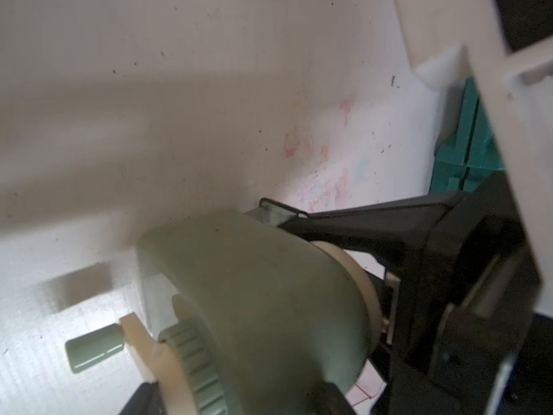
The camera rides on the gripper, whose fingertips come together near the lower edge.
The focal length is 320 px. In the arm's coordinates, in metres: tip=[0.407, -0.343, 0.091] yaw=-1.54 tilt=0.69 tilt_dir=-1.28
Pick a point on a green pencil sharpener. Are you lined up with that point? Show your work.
Green pencil sharpener: pixel (252, 331)
Going straight down, the gripper lands at: (238, 400)
Error right in the picture ≈ 0.004 m
Error up in the picture ≈ 0.021 m
Picture right, in the arm's axes = (cos(yaw), sin(yaw)) = (cos(-1.54), sin(-1.54)) = (0.031, -1.000)
Picture up, in the arm's axes = (-sin(yaw), cos(yaw)) = (1.000, 0.031)
Move = error right × picture right + error up × picture up = 0.004 × (0.031, -1.000) + 0.021 × (1.000, 0.031) = (0.021, -0.003) m
Target = tip + move = (0.407, -0.343) + (0.021, -0.003) = (0.428, -0.346) m
Length of the move = √(0.021² + (-0.003)²) = 0.021 m
Lined up (within 0.02 m)? 0.021 ≥ 0.02, so no
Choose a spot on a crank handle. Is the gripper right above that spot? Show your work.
Crank handle: pixel (92, 346)
Going straight down, the gripper lands at: (238, 400)
Error right in the picture ≈ -0.027 m
Error up in the picture ≈ 0.001 m
Picture right, in the arm's axes = (cos(yaw), sin(yaw)) = (cos(-1.54), sin(-1.54)) = (0.031, -1.000)
Picture up, in the arm's axes = (-sin(yaw), cos(yaw)) = (1.000, 0.031)
Move = error right × picture right + error up × picture up = -0.027 × (0.031, -1.000) + 0.001 × (1.000, 0.031) = (0.000, 0.027) m
Target = tip + move = (0.407, -0.343) + (0.000, 0.027) = (0.407, -0.316) m
Length of the move = √(0.000² + 0.027²) = 0.027 m
Lined up (within 0.02 m)? 0.027 ≥ 0.02, so no
